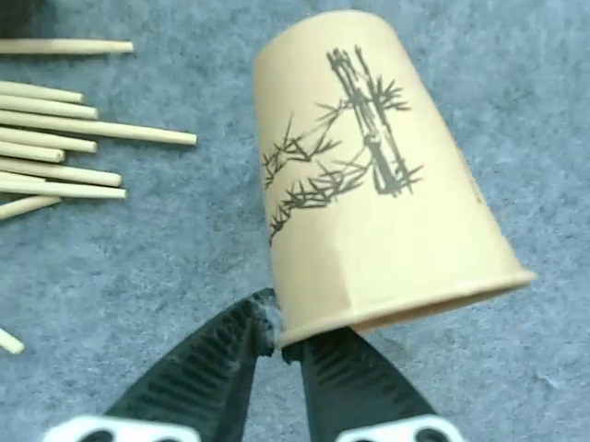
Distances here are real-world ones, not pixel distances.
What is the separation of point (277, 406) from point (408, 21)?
0.661 ft

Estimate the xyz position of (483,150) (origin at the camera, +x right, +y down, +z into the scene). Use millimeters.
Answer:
(90, -36, 212)

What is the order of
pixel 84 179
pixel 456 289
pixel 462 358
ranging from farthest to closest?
pixel 462 358 → pixel 84 179 → pixel 456 289

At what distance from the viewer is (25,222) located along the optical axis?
185 millimetres

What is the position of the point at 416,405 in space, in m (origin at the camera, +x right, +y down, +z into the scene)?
(0.022, 0.037, 0.083)

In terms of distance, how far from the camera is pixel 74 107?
0.173 meters

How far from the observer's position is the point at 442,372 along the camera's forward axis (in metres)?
0.230

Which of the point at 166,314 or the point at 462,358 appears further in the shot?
the point at 462,358

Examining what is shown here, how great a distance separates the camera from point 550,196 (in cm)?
22.2

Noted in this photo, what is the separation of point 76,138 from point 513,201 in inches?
8.40

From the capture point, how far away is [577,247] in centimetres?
23.0

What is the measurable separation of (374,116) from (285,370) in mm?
152

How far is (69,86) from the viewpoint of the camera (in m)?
0.179

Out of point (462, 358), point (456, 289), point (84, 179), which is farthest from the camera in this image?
point (462, 358)

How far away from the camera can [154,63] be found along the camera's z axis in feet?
0.599

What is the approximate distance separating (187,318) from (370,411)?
0.463 feet

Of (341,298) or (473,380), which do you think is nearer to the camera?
(341,298)

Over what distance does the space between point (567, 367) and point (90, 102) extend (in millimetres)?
287

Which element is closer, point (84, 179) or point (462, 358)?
point (84, 179)

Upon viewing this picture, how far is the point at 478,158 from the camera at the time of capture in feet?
0.698

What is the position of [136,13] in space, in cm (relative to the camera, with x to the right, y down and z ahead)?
(-7.2, -8.9, 17.8)

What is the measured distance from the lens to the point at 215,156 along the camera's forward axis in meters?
0.193

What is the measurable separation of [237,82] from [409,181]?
11.9 cm
